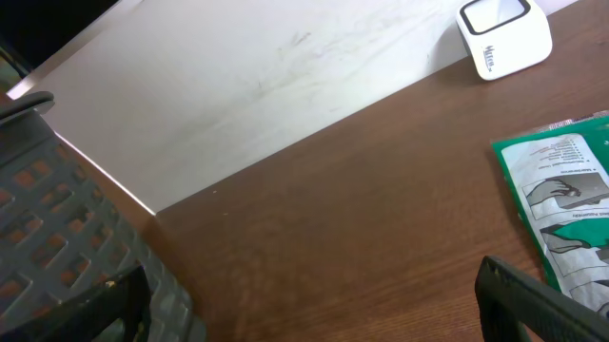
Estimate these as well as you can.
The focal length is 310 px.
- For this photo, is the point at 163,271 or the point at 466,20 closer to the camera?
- The point at 163,271
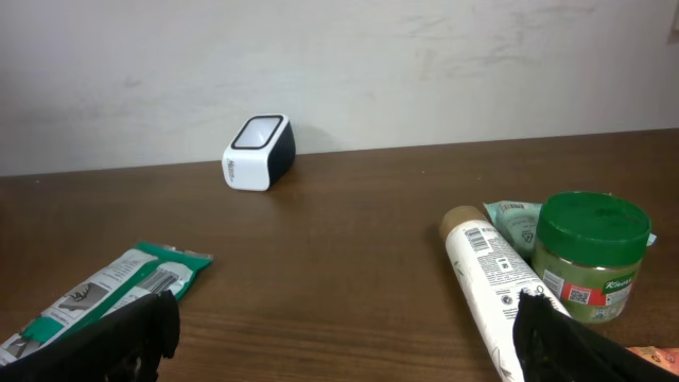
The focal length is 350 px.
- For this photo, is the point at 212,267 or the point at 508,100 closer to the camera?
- The point at 212,267
